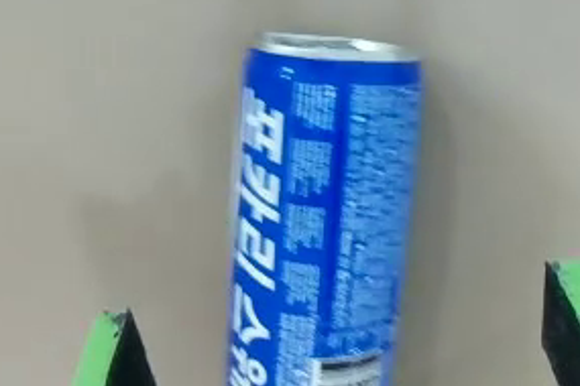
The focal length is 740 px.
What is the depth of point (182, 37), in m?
0.24
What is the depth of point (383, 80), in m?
0.19
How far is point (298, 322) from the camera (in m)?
0.20
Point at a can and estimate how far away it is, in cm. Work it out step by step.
Location: (324, 254)
Edge pixels: (232, 253), (402, 266)
Span in the image = √((402 − 232)² + (266 − 253)²) = 170 px
Real span ≈ 4.8 cm
Distance from the camera = focal length × real span / span in the image = 740 × 4.8 / 170 = 20.9 cm
